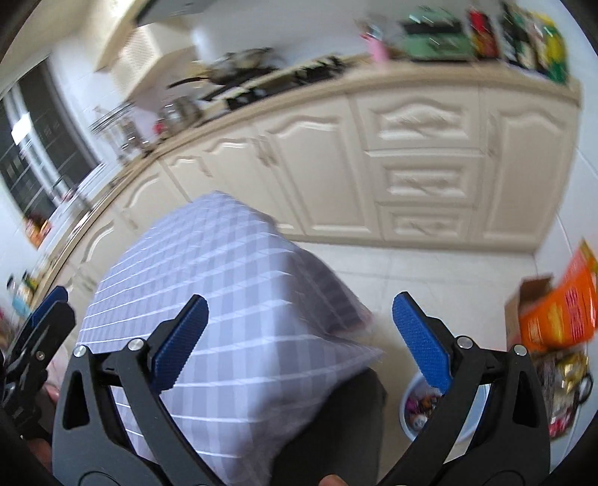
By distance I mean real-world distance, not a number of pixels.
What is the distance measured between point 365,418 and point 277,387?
0.672 feet

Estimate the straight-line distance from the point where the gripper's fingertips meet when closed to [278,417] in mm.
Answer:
138

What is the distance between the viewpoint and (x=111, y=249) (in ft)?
3.18

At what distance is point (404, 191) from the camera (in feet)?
2.55

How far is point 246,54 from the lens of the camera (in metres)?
0.82

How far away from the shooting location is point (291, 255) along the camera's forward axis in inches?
11.17

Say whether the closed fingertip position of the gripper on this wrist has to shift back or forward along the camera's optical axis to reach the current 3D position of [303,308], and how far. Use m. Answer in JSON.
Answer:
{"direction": "forward", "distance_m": 0.116}

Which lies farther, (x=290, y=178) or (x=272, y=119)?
(x=290, y=178)

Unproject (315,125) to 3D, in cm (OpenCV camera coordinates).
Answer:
(5.0, -35.6, 72.3)

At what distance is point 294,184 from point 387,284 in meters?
0.59

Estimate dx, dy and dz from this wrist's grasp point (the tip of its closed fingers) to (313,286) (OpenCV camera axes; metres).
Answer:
(0.018, 0.043, 0.199)

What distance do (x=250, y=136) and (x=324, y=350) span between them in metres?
0.85

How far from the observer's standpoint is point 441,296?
795mm

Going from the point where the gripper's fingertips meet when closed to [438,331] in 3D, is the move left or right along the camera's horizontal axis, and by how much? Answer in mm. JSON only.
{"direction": "right", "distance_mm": 55}

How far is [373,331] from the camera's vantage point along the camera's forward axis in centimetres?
82.1

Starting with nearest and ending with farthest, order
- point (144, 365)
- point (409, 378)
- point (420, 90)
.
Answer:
point (144, 365), point (420, 90), point (409, 378)

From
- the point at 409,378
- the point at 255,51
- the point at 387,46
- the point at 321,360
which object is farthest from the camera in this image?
the point at 255,51

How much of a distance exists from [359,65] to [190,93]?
1.30m

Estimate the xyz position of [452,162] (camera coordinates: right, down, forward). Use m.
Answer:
(0.490, -0.221, 0.603)

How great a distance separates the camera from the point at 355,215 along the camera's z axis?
38.33 inches

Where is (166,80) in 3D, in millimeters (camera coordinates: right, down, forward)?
(-1104, -1233, 1350)

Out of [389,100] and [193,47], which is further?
[193,47]

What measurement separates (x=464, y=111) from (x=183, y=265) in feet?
2.55

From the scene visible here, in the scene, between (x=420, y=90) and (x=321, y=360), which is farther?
(x=420, y=90)

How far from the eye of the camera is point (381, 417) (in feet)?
0.89

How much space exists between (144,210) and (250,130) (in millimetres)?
852

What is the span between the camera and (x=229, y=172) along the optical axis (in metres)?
1.07
